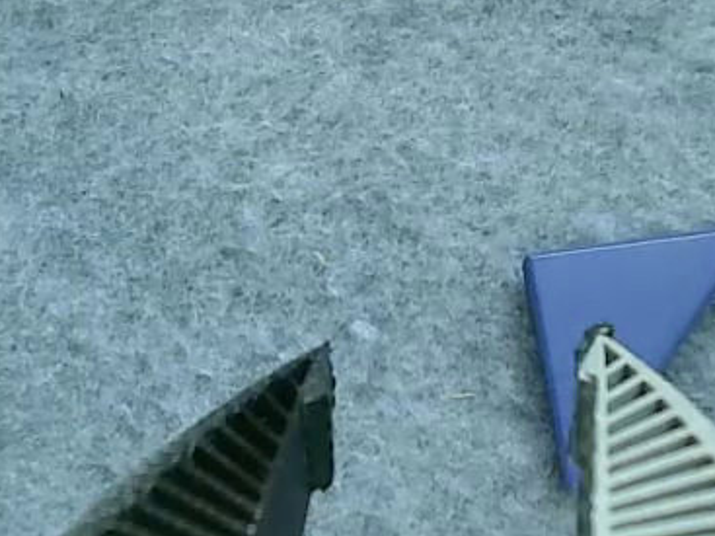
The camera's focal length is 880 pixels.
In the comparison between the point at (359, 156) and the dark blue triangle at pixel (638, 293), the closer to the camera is the dark blue triangle at pixel (638, 293).
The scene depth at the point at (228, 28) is 21.1cm.
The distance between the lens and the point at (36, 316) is 19.4cm.
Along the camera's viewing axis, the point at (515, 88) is 19.7cm out.
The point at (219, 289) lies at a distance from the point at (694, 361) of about 10.0cm.
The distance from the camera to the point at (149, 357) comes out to 18.9cm.
